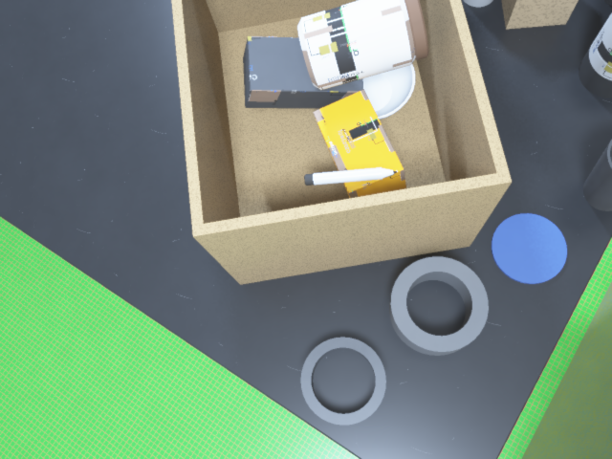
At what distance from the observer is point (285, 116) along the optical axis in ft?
2.675

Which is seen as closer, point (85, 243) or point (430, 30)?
point (430, 30)

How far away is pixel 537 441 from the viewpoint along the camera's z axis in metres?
1.401

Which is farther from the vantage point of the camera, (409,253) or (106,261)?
(106,261)

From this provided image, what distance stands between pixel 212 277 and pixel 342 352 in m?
0.195

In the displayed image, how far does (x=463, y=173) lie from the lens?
661 mm

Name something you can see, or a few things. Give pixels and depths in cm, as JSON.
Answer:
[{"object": "marker", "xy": [347, 176], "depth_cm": 64.5}, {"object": "box", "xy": [360, 143], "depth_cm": 67.1}]

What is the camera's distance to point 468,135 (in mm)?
612

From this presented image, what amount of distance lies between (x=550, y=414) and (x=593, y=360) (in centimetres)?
18.5

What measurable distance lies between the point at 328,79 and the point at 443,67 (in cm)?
14.0

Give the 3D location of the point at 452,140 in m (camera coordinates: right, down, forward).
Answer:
(0.174, -0.106, 0.684)

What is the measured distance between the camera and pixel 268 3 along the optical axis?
2.701 ft

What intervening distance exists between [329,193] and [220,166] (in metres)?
0.161

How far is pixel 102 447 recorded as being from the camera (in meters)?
1.552

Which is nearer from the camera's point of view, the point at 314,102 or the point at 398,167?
the point at 398,167

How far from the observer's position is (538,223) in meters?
0.734

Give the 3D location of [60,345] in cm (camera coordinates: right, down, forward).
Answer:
(-70.2, 33.2, 164.7)

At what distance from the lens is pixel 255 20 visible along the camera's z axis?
2.803 feet
